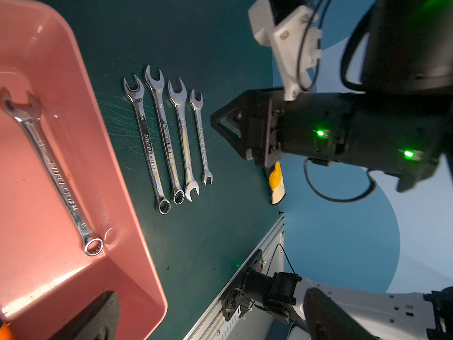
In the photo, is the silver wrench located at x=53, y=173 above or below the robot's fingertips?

above

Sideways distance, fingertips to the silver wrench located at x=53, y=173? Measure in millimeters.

left: 144 mm

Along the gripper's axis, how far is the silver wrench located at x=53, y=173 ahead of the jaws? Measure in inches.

3.6 in

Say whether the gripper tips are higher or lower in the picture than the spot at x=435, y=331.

higher

